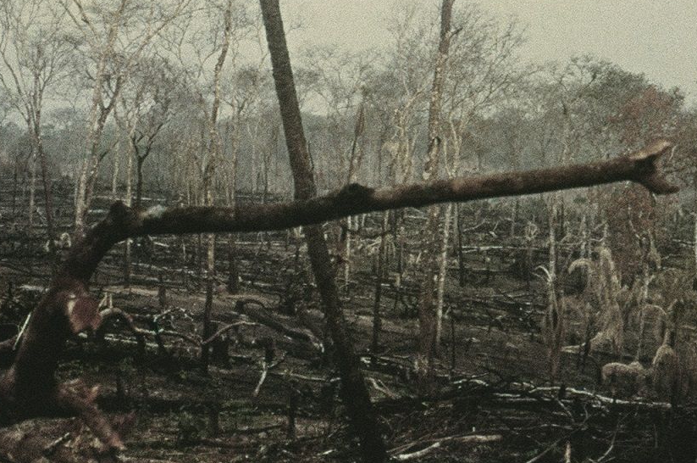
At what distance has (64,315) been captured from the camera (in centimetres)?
283

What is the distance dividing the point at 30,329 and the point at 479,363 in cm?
1365

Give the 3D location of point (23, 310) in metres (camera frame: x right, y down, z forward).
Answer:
(-4.11, 1.00, 10.17)

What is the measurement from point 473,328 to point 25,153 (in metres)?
49.4

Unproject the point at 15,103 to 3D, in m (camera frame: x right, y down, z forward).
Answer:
(-13.05, -5.03, 31.18)

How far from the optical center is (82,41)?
34501 millimetres

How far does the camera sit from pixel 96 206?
39205 millimetres

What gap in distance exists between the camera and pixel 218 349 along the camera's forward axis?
12103mm

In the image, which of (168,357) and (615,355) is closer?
(168,357)

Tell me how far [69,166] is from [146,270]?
57.0 m

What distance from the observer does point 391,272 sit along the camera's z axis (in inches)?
1123

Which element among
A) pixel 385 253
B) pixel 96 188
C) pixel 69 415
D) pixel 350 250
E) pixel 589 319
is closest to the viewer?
pixel 69 415

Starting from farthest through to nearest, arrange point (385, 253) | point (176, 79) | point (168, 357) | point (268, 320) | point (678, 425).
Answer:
point (176, 79)
point (385, 253)
point (268, 320)
point (168, 357)
point (678, 425)

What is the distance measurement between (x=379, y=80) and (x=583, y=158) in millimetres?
13437

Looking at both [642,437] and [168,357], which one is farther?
[168,357]

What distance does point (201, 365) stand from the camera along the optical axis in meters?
11.4

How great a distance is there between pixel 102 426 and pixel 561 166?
1.86m

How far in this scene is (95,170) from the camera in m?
23.9

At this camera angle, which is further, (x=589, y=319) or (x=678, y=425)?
(x=589, y=319)

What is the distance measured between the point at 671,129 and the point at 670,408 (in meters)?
23.3

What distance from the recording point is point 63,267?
286cm

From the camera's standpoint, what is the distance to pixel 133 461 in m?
6.91

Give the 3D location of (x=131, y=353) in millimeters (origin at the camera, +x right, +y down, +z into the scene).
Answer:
(-2766, 1547, 10342)
